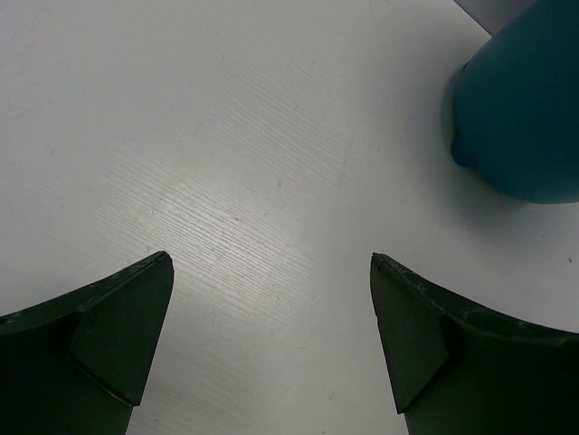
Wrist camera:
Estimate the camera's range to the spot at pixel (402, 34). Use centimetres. 40.8 cm.
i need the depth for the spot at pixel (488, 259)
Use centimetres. 40.0 cm.
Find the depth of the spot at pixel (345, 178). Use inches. 13.7 in.
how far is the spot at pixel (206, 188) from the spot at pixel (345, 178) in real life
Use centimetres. 13.5 cm.
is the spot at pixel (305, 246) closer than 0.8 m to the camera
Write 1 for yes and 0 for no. 1
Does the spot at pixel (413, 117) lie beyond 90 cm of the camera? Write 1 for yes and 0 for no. 0
